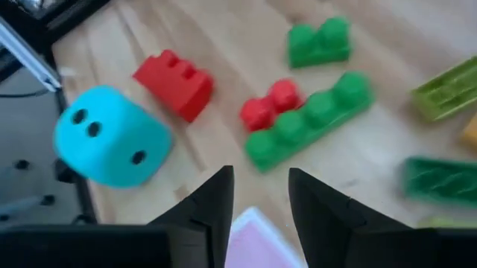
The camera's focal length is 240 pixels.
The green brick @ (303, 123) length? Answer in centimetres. 12.1
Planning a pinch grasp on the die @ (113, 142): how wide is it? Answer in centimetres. 10.5
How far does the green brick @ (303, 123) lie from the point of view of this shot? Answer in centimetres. 21.1
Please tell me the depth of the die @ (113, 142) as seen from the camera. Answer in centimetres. 21.1
